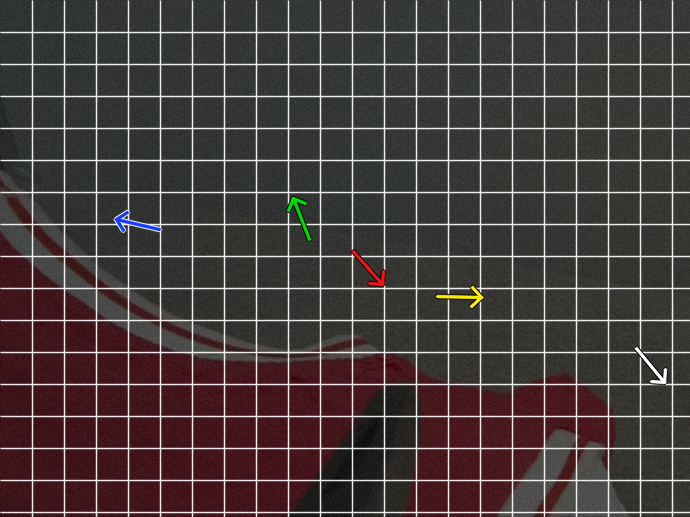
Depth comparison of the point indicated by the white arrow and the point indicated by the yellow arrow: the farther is the point indicated by the yellow arrow.
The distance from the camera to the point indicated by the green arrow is 67.7 cm.
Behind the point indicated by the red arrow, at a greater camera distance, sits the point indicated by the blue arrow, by 7.3 cm.
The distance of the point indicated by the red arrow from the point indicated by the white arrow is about 14.8 cm.
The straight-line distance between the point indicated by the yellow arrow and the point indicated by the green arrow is 36.1 cm.
